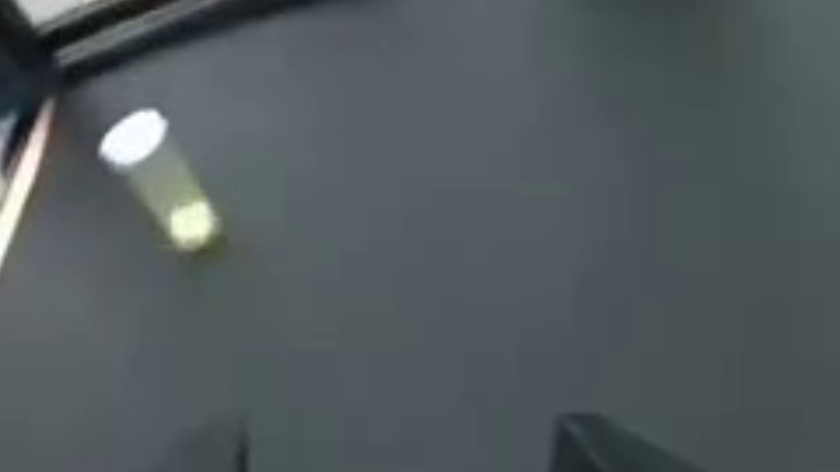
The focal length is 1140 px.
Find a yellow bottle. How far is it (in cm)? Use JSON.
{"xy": [162, 183], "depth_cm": 48.5}
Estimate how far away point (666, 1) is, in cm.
47.3
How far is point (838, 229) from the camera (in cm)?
35.1
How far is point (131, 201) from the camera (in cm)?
56.4
